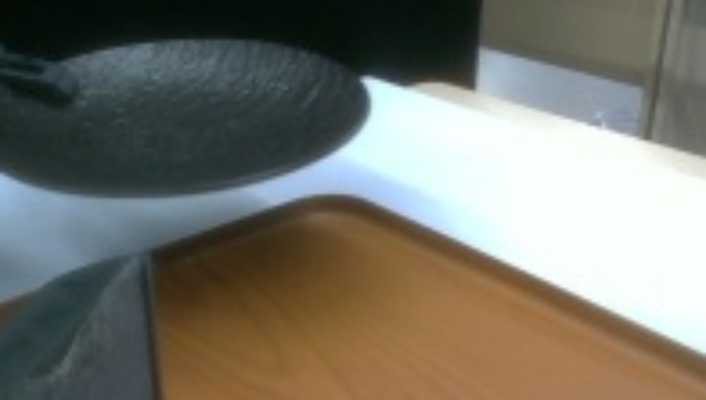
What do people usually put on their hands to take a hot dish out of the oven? Oven mitts
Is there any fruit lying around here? No, none in view
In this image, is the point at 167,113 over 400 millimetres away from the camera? yep
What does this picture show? A close, slightly blurry view shows a dark, round, shallow dish or pan beside a brown wood-grain tray on a white surface, with part of a dark gripper at the lower left.
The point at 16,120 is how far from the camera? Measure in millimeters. 468 millimetres
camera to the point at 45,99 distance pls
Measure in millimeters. 466 millimetres
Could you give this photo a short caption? Dark round dish above a tabletop
